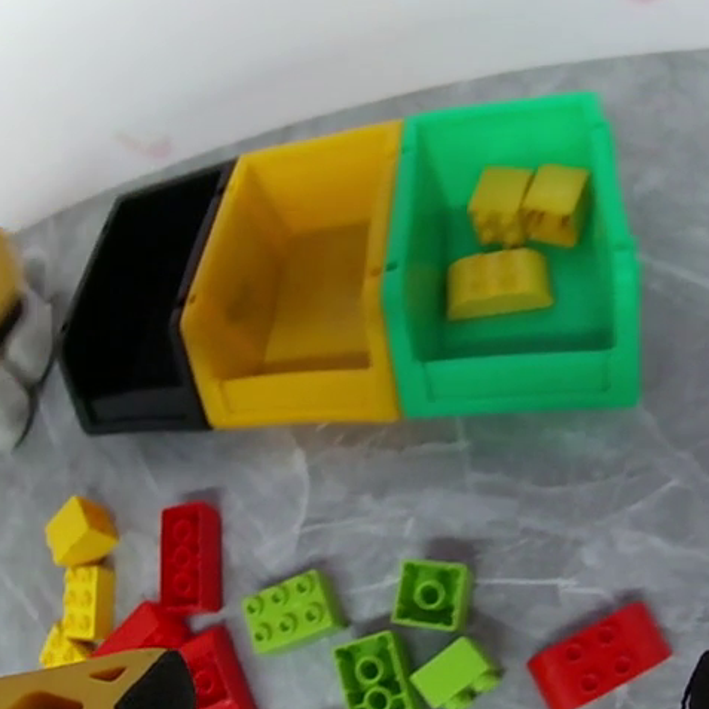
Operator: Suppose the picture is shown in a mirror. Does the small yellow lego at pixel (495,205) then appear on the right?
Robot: no
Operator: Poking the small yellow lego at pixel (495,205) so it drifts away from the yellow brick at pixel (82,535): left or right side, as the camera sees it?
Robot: left
